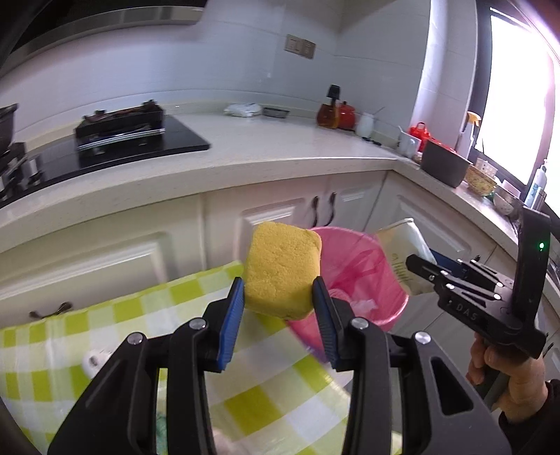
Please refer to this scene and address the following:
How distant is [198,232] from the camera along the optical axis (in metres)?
0.356

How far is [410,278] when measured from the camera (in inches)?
7.82

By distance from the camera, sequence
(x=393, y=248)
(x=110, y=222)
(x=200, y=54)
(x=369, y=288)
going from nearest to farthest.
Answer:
(x=393, y=248) → (x=110, y=222) → (x=369, y=288) → (x=200, y=54)

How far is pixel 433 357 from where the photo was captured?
0.168 ft

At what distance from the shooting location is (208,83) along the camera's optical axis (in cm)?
65.7

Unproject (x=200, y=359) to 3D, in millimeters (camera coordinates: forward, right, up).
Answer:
(64, -28, -46)

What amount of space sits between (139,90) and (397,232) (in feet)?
2.784

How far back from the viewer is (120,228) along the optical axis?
25.4 centimetres

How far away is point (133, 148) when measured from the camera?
0.283 m

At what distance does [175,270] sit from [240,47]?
0.843m

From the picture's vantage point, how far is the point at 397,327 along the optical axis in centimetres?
73.4

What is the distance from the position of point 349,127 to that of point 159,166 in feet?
2.778

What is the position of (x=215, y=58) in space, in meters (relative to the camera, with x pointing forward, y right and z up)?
(0.603, -0.243, 0.653)

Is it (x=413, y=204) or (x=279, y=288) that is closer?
(x=279, y=288)

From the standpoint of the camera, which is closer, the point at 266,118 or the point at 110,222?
the point at 110,222

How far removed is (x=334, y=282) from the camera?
50.8 cm

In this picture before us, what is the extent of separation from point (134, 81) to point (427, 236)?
111.7 centimetres

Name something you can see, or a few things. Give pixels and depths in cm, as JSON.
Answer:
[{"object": "counter", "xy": [280, 140], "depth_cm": 44.7}, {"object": "yellow sponge", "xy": [282, 271], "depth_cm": 12.9}]
